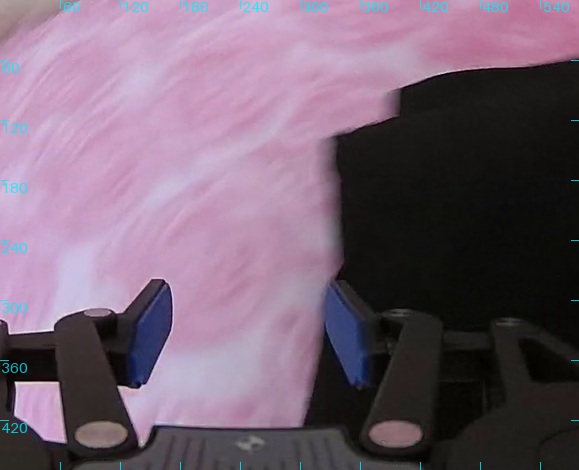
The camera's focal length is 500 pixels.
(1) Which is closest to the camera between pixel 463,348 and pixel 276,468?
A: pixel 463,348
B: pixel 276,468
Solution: B: pixel 276,468
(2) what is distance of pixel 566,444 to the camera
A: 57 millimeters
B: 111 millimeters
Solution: A: 57 millimeters
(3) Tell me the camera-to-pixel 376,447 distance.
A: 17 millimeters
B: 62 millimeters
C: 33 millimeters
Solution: B: 62 millimeters
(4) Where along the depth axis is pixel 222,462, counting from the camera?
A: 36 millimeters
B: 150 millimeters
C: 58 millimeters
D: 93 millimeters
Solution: C: 58 millimeters
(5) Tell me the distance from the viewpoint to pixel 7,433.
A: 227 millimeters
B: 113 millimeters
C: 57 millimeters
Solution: C: 57 millimeters
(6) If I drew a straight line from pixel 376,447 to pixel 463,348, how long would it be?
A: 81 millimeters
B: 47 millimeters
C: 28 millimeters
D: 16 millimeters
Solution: B: 47 millimeters
